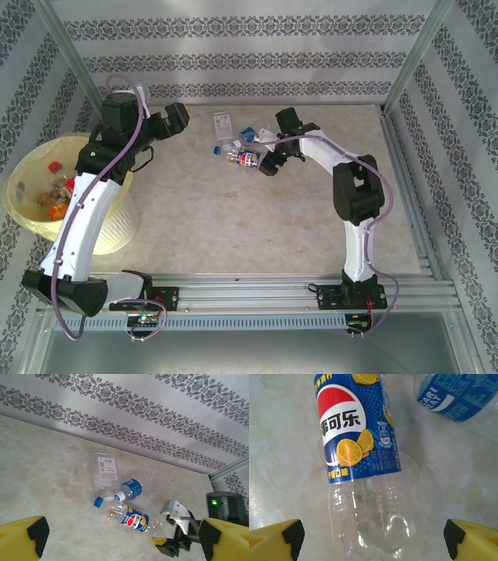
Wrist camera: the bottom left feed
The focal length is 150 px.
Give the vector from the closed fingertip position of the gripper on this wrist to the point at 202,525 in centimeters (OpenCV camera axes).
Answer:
(4.7, 0.0, -0.3)

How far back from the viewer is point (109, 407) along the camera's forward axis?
19.78 inches

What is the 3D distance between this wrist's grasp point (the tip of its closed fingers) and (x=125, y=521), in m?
0.374

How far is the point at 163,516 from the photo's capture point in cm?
57.9

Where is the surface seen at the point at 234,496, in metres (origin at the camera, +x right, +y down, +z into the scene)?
(0.235, 0.057, 0.317)

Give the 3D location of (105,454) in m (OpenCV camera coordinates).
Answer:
(-0.057, -0.049, 0.538)

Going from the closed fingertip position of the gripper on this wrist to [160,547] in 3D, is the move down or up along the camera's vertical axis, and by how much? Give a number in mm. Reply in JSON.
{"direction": "down", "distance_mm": 172}

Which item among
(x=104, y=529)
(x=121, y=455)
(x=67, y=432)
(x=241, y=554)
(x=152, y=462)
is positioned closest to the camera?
(x=241, y=554)

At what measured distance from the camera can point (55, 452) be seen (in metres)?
0.512

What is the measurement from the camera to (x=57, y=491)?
0.452 m

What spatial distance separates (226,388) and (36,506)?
2.131 feet

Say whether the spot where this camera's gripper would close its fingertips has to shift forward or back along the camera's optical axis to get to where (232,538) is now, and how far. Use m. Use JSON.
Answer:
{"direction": "back", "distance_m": 0.027}

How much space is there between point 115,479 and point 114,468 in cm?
4.0

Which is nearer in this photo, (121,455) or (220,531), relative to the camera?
(220,531)

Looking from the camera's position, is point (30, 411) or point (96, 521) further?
point (30, 411)

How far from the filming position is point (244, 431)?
0.615m

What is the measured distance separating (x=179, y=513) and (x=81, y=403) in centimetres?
43.1

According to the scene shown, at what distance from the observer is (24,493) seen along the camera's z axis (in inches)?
16.08

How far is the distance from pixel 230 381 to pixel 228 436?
26.6 centimetres

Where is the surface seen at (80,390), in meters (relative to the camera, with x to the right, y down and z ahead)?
(-0.123, -0.231, 0.449)

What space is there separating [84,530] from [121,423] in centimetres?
37.8

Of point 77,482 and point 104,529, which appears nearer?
point 104,529

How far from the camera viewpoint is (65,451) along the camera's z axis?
531 mm

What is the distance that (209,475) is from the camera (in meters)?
0.901

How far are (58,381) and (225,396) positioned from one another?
51.2 cm

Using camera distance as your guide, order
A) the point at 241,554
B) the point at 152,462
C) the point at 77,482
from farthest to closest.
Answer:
the point at 152,462 > the point at 77,482 > the point at 241,554

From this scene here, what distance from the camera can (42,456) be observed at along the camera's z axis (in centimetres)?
48.5
